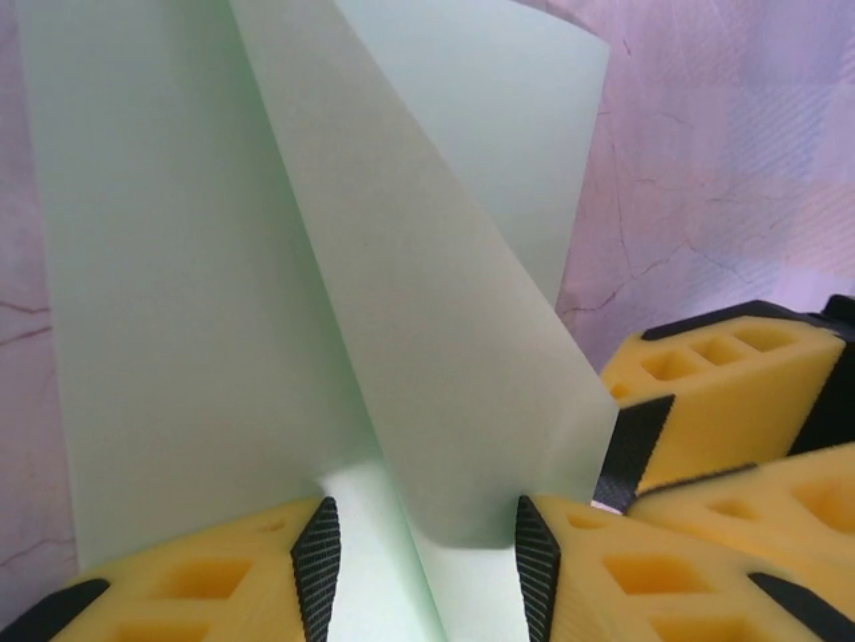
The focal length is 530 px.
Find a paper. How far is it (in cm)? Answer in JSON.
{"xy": [490, 411], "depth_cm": 9.3}
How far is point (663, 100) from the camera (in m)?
0.13
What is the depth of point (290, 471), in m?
0.08
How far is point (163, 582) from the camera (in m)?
0.06
